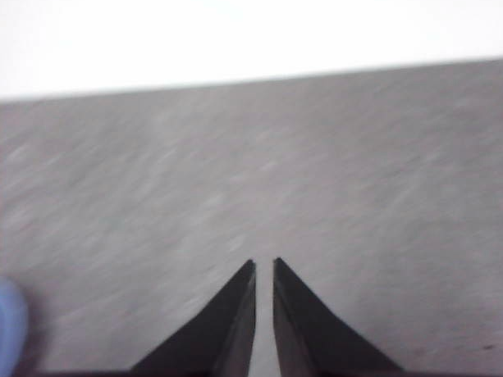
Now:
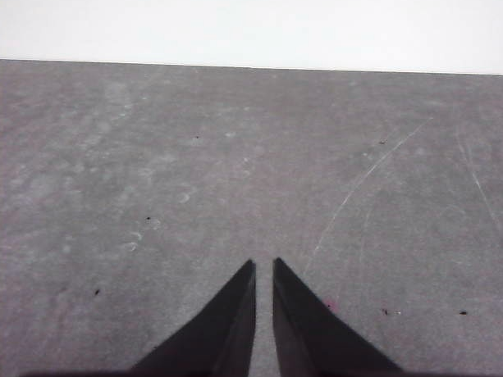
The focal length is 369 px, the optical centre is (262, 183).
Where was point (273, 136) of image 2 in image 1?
[311, 163]
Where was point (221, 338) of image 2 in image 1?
on the gripper
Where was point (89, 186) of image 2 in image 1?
[158, 236]
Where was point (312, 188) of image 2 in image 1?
[353, 221]
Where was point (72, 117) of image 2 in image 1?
[128, 160]
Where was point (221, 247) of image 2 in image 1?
hidden
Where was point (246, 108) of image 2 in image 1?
[282, 132]
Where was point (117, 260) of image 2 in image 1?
[196, 311]
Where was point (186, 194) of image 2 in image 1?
[242, 237]
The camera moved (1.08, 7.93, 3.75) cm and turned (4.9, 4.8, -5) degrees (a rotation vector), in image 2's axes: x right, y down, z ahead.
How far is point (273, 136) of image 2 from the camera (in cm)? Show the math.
Match in image 1: (311, 163)
Lens distortion: small
Without the rotation = (311, 163) rotated by (-4.9, -4.8, 5) degrees = (280, 198)
Parallax in y = 198 - 136 = 62 px
Pixels from centre = 198 - 183 = 15 px
Depth = (focal length * move down - pixels from centre * move ahead) / parallax = (369 * 7.93 - 15 * 3.75) / 62 = (2926.17 - 56.25) / 62 = 2869.92 / 62 = 46.3 cm
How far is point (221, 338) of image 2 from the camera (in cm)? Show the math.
Match in image 1: it moves with the camera, so can't triangulate
Depth by eye ≈ 7.6 cm
